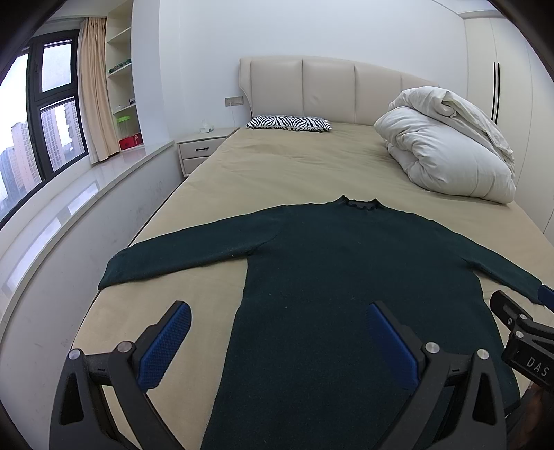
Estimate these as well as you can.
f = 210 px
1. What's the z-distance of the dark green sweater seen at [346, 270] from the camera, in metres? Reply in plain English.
The dark green sweater seen at [346, 270] sits 0.324 m from the camera.
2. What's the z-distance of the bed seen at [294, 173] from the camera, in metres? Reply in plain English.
The bed seen at [294, 173] sits 0.660 m from the camera.
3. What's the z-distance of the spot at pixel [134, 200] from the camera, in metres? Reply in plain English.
The spot at pixel [134, 200] sits 1.090 m from the camera.
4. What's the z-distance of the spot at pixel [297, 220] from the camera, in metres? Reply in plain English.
The spot at pixel [297, 220] sits 0.438 m from the camera.
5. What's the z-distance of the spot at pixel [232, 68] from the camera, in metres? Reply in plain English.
The spot at pixel [232, 68] sits 1.407 m from the camera.
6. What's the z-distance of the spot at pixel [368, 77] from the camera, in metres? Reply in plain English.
The spot at pixel [368, 77] sits 1.186 m from the camera.
